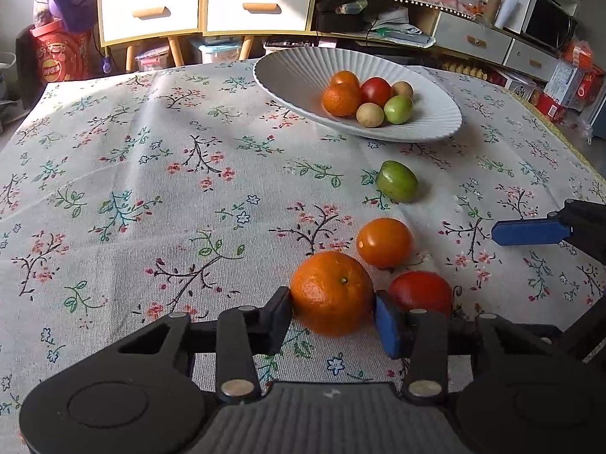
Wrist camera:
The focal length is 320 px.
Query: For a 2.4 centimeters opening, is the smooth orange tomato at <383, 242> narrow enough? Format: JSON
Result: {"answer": false}
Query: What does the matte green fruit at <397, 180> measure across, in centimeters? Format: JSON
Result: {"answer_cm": 3.3}
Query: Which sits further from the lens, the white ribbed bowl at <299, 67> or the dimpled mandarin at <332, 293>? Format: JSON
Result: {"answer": "white ribbed bowl"}
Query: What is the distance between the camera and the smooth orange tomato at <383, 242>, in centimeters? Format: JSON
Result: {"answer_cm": 18.4}
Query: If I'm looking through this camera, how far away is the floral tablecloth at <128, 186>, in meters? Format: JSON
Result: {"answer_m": 0.202}
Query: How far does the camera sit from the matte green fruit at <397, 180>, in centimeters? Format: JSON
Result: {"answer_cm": 22.7}
